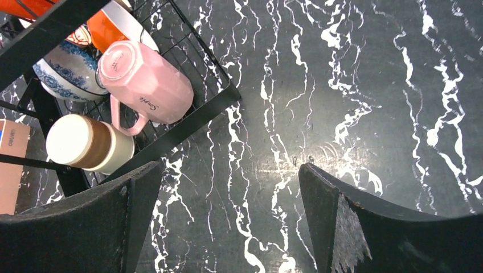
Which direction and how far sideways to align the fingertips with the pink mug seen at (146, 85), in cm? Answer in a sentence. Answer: Measured sideways from the fingers, the position of the pink mug seen at (146, 85) is 10.1 centimetres to the left.
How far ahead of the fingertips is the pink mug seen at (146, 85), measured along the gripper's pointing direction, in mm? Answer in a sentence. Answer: The approach-axis offset between the TCP and the pink mug seen at (146, 85) is 151 millimetres.
